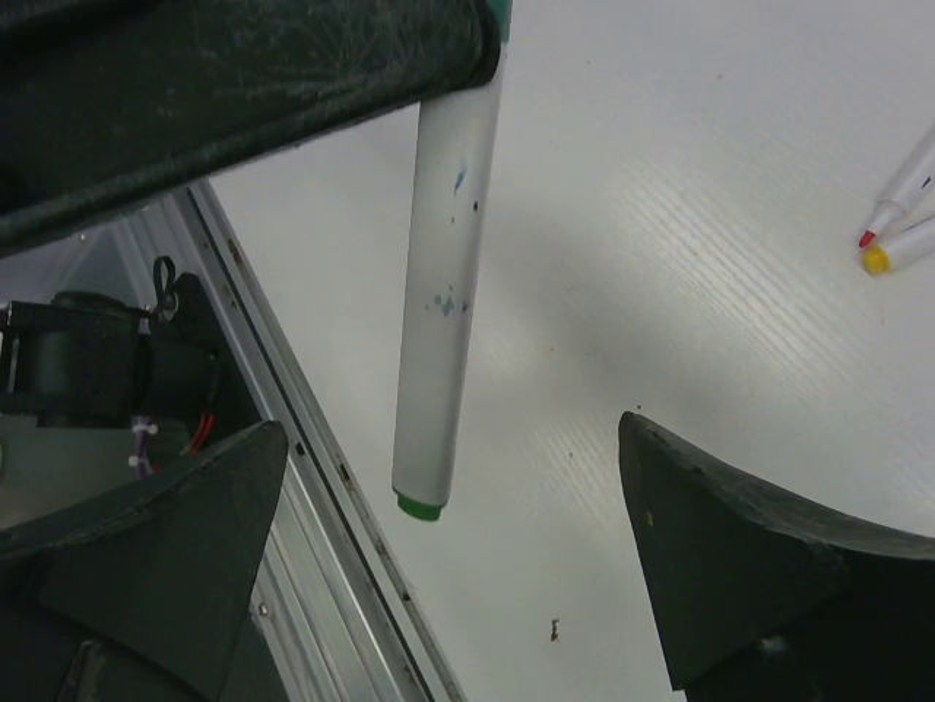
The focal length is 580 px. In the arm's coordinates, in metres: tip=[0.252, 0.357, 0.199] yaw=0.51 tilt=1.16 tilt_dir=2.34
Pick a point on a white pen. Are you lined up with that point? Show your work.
White pen: at (910, 183)
Going straight down, the gripper lands at: (631, 454)
Offset right in the picture ~ 0.129 m
Offset up in the picture ~ 0.105 m
Picture right, in the arm's axes = (cos(yaw), sin(yaw)) = (cos(0.51), sin(0.51)) = (0.873, 0.488)
Picture up, in the arm's axes = (-sin(yaw), cos(yaw)) = (-0.488, 0.873)
Move = offset right * picture right + offset up * picture up = 0.129 * (0.873, 0.488) + 0.105 * (-0.488, 0.873) = (0.061, 0.155) m
New position = tip + move = (0.252, 0.357) + (0.061, 0.155) = (0.313, 0.512) m
Length of the move = sqrt(0.061**2 + 0.155**2) = 0.167 m
Lined up (within 0.02 m)? 0.167 >= 0.02, so no
